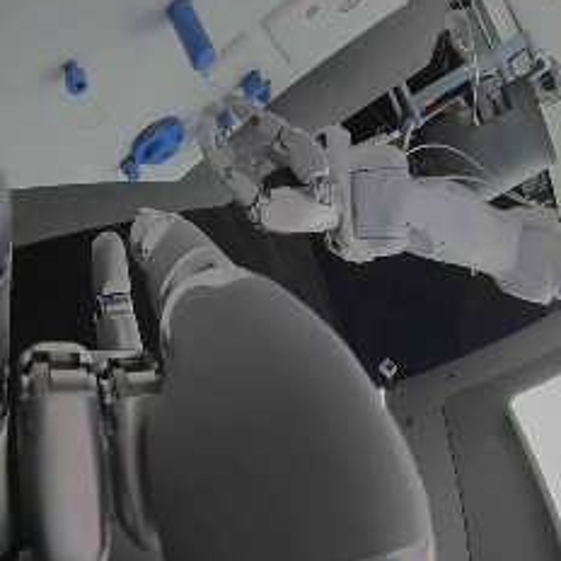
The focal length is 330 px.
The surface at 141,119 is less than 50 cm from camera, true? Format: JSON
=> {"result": true}
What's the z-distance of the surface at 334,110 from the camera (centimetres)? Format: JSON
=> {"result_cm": 66}
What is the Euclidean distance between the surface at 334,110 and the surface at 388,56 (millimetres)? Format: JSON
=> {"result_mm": 155}
